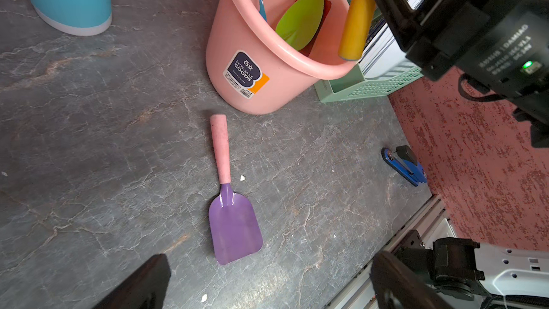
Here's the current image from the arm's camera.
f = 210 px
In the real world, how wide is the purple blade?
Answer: 6.8cm
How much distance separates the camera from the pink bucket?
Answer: 27.8cm
